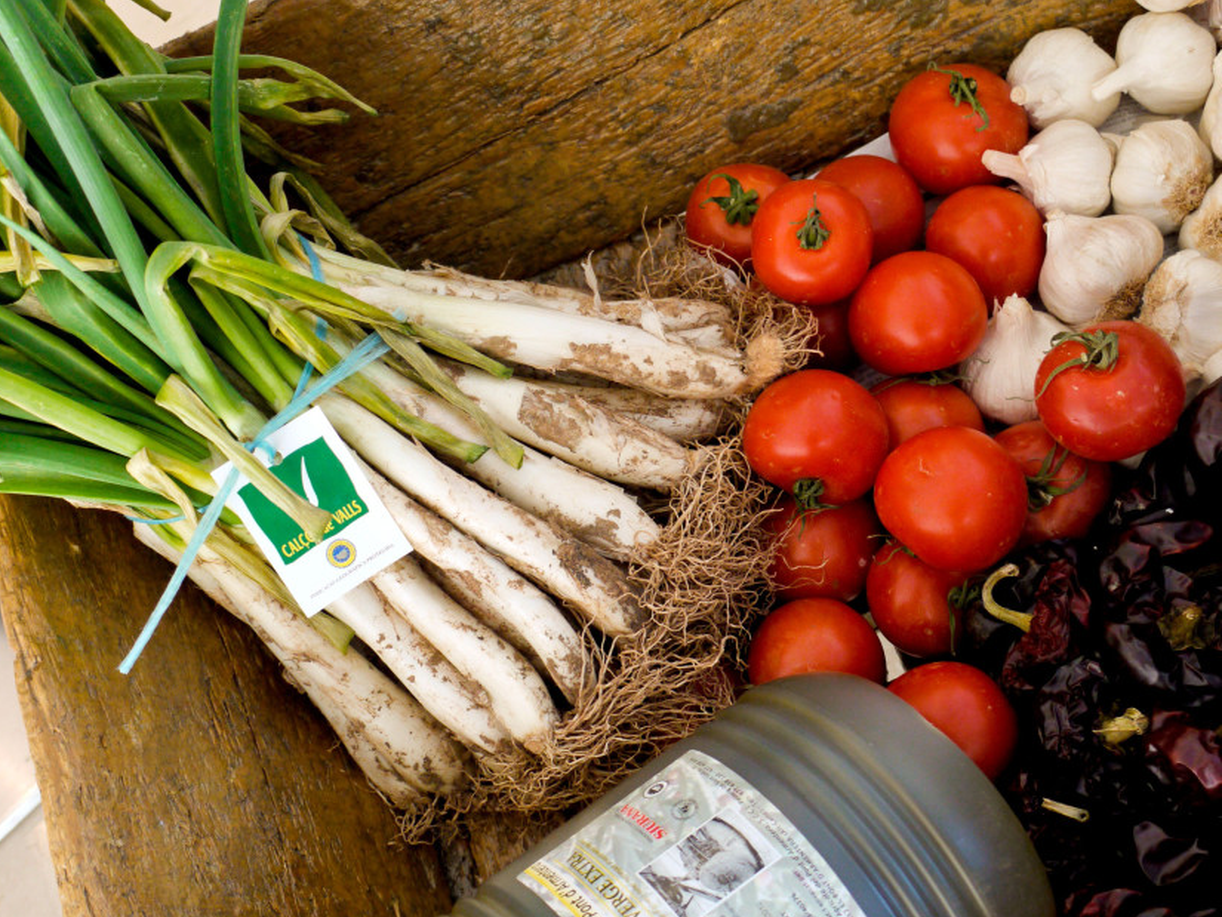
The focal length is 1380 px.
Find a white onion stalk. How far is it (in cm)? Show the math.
Location: (565, 341)
Endpoints: (328, 277), (756, 387)
Size in pixels = √((756 - 328)² + (387 - 277)²) = 442 px
Real size ≈ 19.0 cm
Distance = focal length · real size / size in pixels = 1380 · 19.0 / 442 = 59.3 cm
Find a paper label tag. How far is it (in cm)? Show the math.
Location: (329, 491)
Endpoints: (282, 427), (348, 588)
Size in pixels = √((348 - 282)² + (588 - 427)²) = 174 px
Real size ≈ 7.1 cm
Distance = focal length · real size / size in pixels = 1380 · 7.1 / 174 = 56.3 cm
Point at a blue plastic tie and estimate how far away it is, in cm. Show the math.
Location: (256, 445)
Endpoints: (117, 668), (369, 335)
Size in pixels = √((369 - 117)² + (668 - 335)²) = 418 px
Real size ≈ 16.9 cm
Distance = focal length · real size / size in pixels = 1380 · 16.9 / 418 = 55.8 cm
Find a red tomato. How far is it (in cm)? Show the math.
Location: (953, 498)
Endpoints: (882, 465), (1021, 529)
Size in pixels = √((1021 - 882)² + (529 - 465)²) = 153 px
Real size ≈ 6.3 cm
Distance = focal length · real size / size in pixels = 1380 · 6.3 / 153 = 56.8 cm
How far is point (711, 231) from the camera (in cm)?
67.7
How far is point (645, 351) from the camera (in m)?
0.596
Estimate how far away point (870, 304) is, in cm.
62.2
